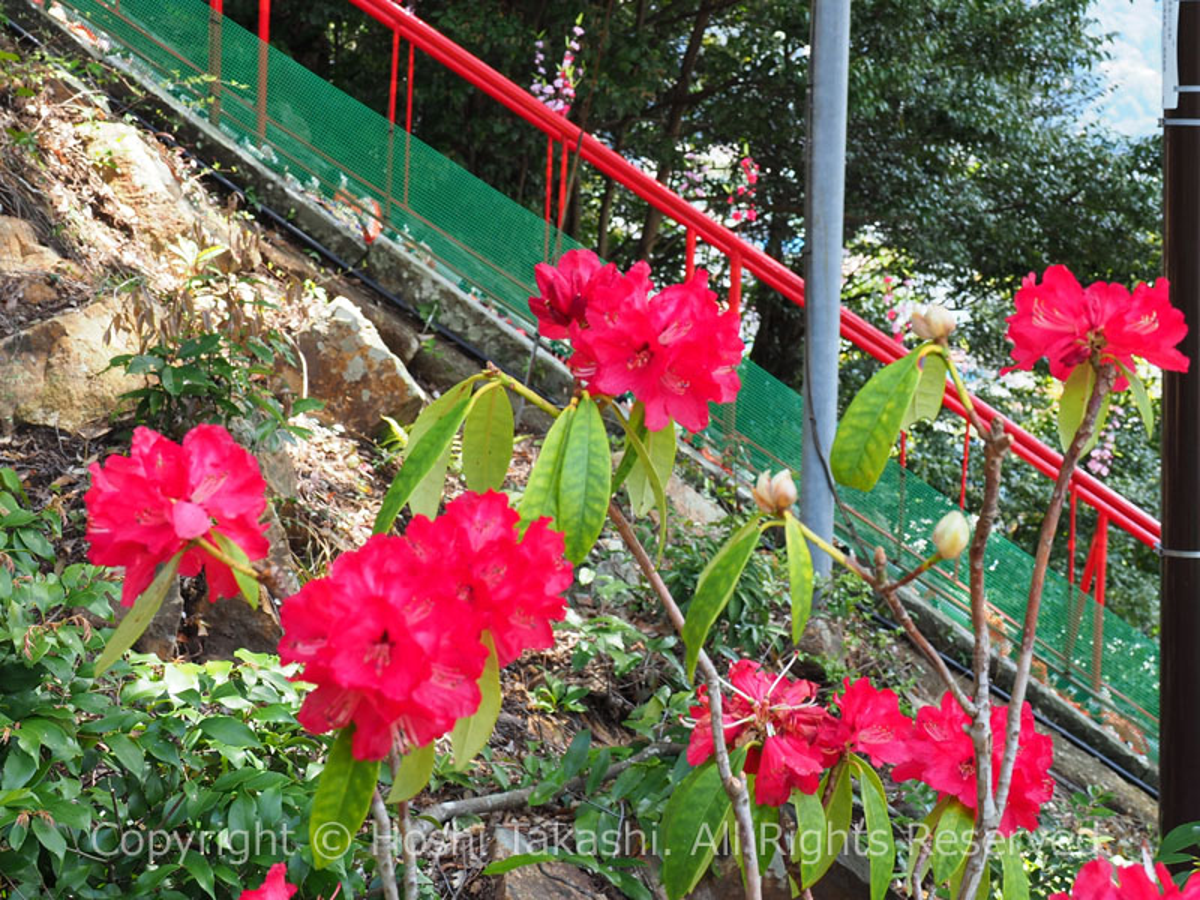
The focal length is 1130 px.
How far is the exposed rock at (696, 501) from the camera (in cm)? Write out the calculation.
Endpoints: (669, 480), (724, 518)
Real span ≈ 24.8 cm
Span in the image = sqrt((724 - 669)^2 + (518 - 480)^2) = 67 px
Depth = focal length * real span / span in the image = 1130 * 24.8 / 67 = 418.3 cm
